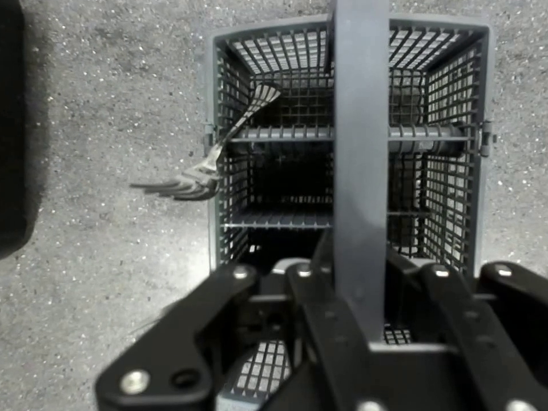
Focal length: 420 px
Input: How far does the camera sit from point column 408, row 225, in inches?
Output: 12.7
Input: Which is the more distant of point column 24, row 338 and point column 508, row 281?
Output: point column 24, row 338
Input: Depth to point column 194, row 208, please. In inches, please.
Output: 14.3
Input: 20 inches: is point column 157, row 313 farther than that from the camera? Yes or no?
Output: no
